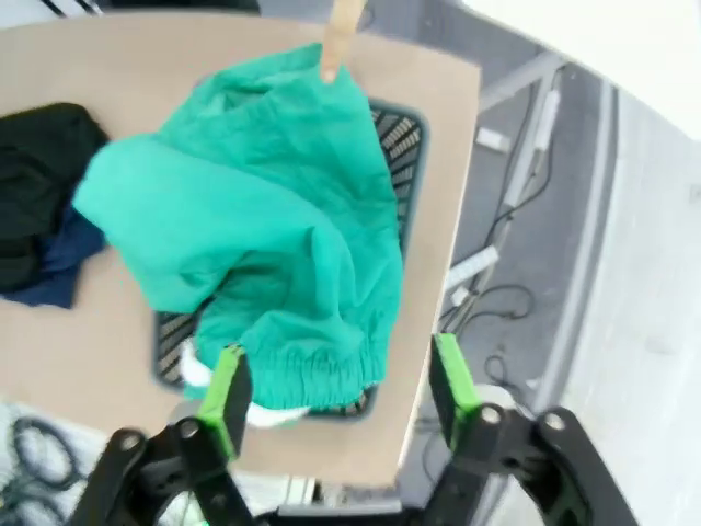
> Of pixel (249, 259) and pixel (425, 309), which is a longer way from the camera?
pixel (425, 309)
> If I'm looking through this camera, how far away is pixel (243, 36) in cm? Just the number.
42.7
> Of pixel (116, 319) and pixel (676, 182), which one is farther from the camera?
pixel (676, 182)
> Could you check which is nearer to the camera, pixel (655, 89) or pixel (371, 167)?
pixel (371, 167)
